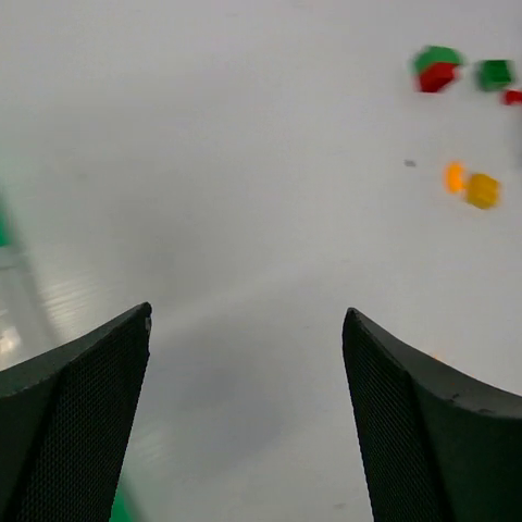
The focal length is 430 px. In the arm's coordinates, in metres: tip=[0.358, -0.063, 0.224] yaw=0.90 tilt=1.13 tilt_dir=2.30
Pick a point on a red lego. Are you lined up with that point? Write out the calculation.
Red lego: at (440, 73)
Where the gripper would land, going straight down: (166, 338)
Error right in the image ~ 0.279 m
Error up in the image ~ 0.300 m
Image right, in the arm's axes = (cos(yaw), sin(yaw)) = (cos(0.90), sin(0.90)) = (0.622, 0.783)
Image up, in the arm's axes = (-sin(yaw), cos(yaw)) = (-0.783, 0.622)
Move = error right * image right + error up * image up = 0.279 * (0.622, 0.783) + 0.300 * (-0.783, 0.622) = (-0.061, 0.405) m
Goal = tip + move = (0.358, -0.063) + (-0.061, 0.405) = (0.297, 0.342) m
Length of the move = sqrt((-0.061)**2 + 0.405**2) = 0.410 m
Lined up (within 0.02 m)? 0.410 >= 0.02, so no
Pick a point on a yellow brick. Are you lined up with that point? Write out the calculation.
Yellow brick: at (484, 189)
Where the gripper would land, going straight down: (166, 338)
Error right in the image ~ 0.344 m
Error up in the image ~ 0.177 m
Image right, in the arm's axes = (cos(yaw), sin(yaw)) = (cos(0.90), sin(0.90)) = (0.622, 0.783)
Image up, in the arm's axes = (-sin(yaw), cos(yaw)) = (-0.783, 0.622)
Move = error right * image right + error up * image up = 0.344 * (0.622, 0.783) + 0.177 * (-0.783, 0.622) = (0.075, 0.379) m
Goal = tip + move = (0.358, -0.063) + (0.075, 0.379) = (0.433, 0.316) m
Length of the move = sqrt(0.075**2 + 0.379**2) = 0.386 m
Lined up (within 0.02 m)? 0.386 >= 0.02, so no
